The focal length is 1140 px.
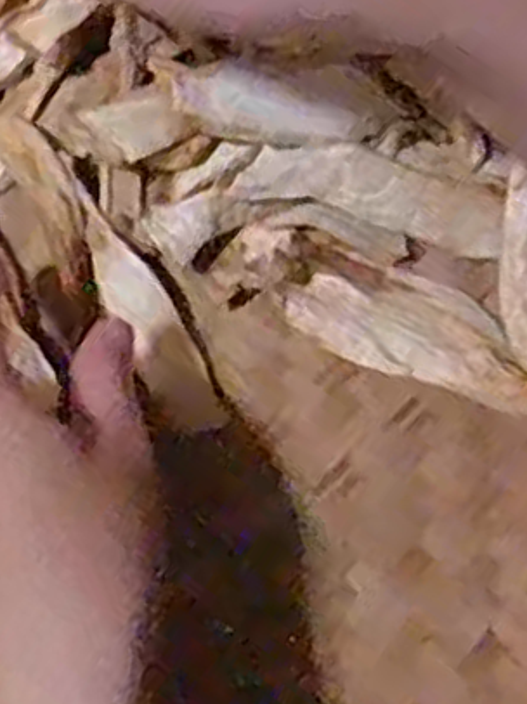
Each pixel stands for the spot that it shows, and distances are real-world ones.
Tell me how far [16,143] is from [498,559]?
9.00 inches

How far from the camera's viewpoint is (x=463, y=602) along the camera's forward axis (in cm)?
42.3

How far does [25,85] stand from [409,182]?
0.15 m

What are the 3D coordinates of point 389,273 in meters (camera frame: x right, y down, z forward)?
(0.047, -0.030, 0.435)

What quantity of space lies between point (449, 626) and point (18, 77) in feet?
0.84

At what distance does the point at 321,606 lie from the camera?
1.340 ft

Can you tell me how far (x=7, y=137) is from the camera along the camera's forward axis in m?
0.41

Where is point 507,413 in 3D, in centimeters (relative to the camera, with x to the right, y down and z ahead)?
(8.6, 2.1, 42.6)

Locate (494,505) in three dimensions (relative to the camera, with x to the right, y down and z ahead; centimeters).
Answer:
(8.2, 5.3, 43.1)

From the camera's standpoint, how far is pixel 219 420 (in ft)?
1.34

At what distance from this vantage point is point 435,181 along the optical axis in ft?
1.40

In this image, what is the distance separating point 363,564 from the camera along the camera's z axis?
41.7 centimetres

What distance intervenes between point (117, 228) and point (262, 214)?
54mm

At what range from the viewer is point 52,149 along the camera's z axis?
1.358 ft

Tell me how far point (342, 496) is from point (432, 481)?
3.4cm

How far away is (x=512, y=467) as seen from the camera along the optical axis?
0.43m

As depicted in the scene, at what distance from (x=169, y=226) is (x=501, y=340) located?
0.13m

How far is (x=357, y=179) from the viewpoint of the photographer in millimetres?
411
